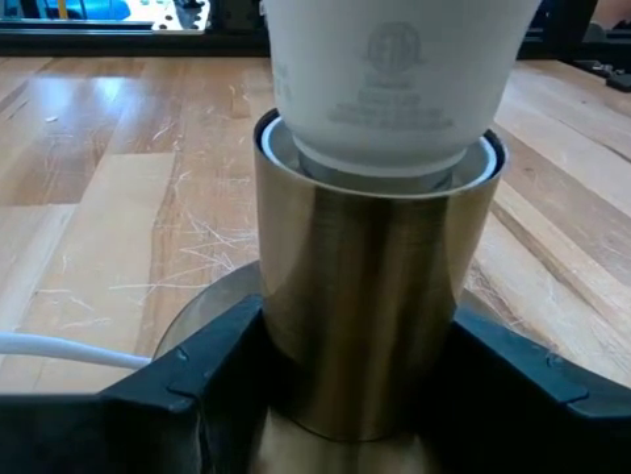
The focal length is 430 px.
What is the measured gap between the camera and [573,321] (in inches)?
6.16

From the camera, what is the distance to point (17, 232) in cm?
17.7

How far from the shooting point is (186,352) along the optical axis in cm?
7.2

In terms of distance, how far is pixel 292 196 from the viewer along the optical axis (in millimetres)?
63

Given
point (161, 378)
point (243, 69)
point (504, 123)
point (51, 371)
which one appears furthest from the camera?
point (243, 69)

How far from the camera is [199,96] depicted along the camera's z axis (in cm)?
33.8

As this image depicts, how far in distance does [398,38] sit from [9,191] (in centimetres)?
22.2

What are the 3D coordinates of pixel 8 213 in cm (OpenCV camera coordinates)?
(-14.0, -1.1, 18.7)

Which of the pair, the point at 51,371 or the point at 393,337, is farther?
the point at 51,371

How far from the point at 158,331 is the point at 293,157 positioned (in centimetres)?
9.7

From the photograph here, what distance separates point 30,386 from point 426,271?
11.7 cm

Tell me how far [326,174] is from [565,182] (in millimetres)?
231

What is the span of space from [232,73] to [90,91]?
127 mm

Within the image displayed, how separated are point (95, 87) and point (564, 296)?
0.358 m

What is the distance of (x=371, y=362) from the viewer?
79 mm

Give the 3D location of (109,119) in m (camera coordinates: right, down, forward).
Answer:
(-0.142, -0.081, 0.287)

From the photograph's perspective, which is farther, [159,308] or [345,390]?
[159,308]

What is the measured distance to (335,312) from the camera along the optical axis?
7.2 cm

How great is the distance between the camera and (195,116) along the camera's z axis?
11.89 inches

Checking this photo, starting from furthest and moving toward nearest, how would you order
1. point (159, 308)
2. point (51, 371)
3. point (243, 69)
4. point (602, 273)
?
point (243, 69) → point (602, 273) → point (159, 308) → point (51, 371)

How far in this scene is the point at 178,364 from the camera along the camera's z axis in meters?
0.067

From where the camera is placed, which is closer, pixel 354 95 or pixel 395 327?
pixel 354 95

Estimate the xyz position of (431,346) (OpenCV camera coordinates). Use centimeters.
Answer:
(2.2, 2.1, 8.3)
